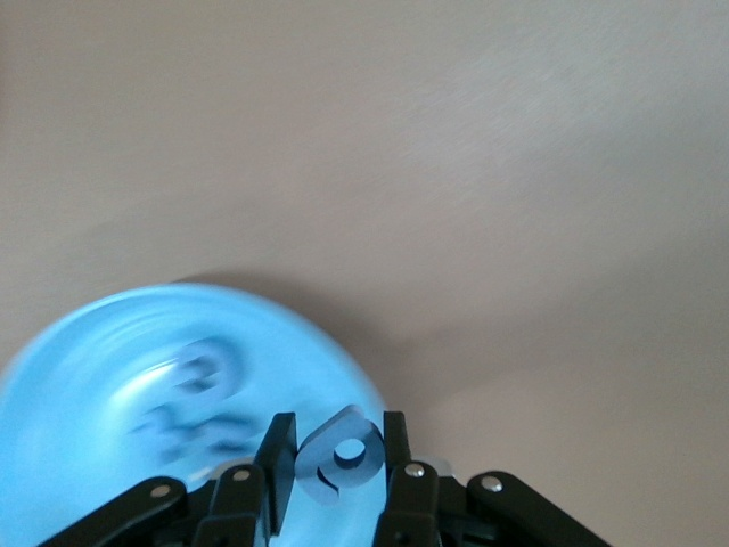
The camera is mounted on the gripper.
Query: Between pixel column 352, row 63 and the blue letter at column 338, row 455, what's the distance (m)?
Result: 0.172 m
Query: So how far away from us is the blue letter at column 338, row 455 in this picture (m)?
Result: 0.153 m
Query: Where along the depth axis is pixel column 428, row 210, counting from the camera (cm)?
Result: 21.3 cm
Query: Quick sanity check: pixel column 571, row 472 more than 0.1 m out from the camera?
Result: yep
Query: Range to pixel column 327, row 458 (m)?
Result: 0.148 m
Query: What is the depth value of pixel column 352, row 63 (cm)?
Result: 20.7 cm
